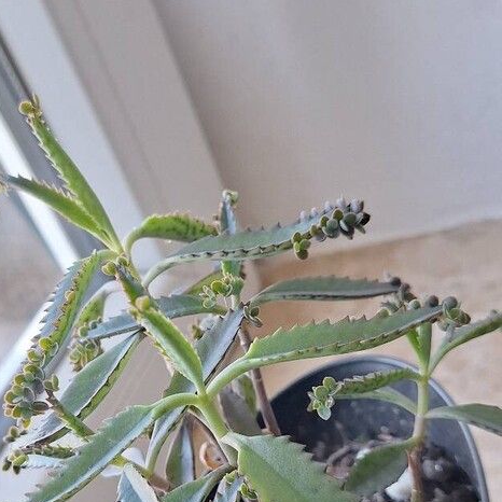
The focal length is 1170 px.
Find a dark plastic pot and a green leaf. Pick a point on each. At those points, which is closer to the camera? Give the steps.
Dark plastic pot: at (385, 418), depth: about 61.8 cm
Green leaf: at (325, 339), depth: about 43.2 cm
Comparison: 43.2 < 61.8
Answer: green leaf
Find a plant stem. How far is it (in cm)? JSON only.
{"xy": [415, 469], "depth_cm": 52.1}
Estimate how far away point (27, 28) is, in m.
0.67
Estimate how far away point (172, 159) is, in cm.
75.7
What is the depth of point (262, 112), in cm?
78.1
